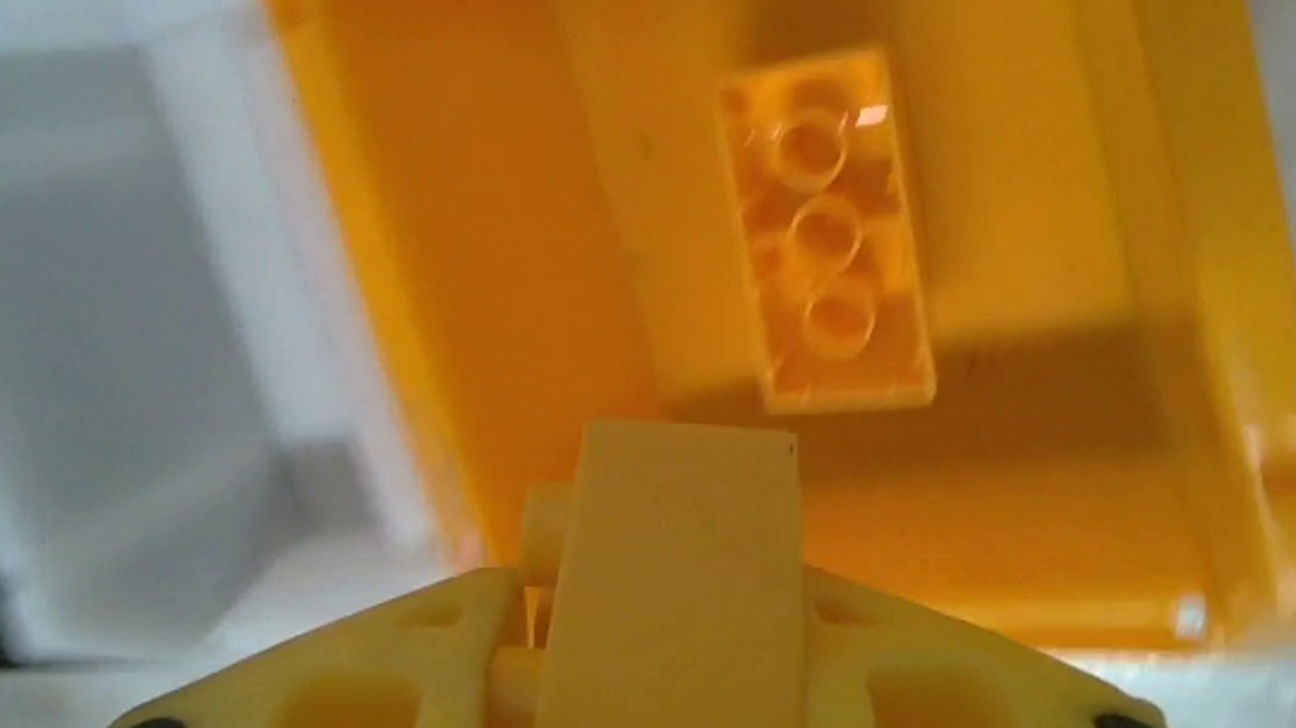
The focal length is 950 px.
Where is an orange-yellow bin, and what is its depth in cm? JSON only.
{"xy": [420, 85], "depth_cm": 15.4}
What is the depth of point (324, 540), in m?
0.267
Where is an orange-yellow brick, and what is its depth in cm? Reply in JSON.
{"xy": [669, 599], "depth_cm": 6.8}
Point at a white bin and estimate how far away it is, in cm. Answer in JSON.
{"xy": [70, 226], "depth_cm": 22.4}
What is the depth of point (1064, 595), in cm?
15.3
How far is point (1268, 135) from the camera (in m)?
0.099
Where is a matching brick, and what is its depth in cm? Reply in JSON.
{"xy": [825, 240], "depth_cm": 16.7}
